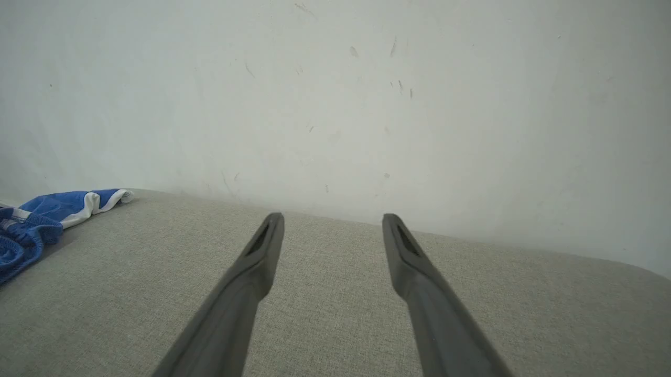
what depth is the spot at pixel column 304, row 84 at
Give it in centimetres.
About 46.5 cm.

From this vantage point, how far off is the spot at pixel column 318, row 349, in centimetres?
23.7 cm or so.

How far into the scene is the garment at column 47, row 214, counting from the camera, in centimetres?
Close to 38.3 cm.

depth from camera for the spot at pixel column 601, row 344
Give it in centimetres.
Around 23.8 cm.

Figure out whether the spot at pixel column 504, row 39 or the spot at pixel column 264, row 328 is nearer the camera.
The spot at pixel column 264, row 328 is closest.

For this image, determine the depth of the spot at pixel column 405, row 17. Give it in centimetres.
The depth is 37.5 cm.

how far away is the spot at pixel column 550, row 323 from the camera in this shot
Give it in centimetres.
Approximately 26.0 cm.

